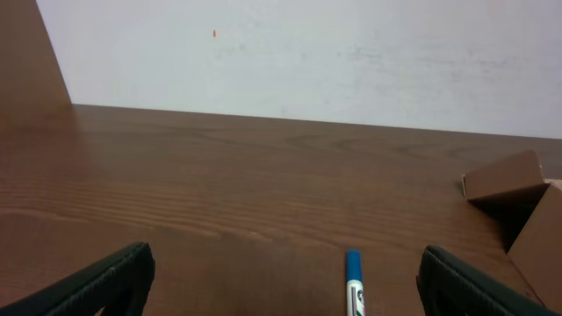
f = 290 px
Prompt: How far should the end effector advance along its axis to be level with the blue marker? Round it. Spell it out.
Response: four inches

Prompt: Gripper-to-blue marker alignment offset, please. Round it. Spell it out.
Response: three inches right / six inches down

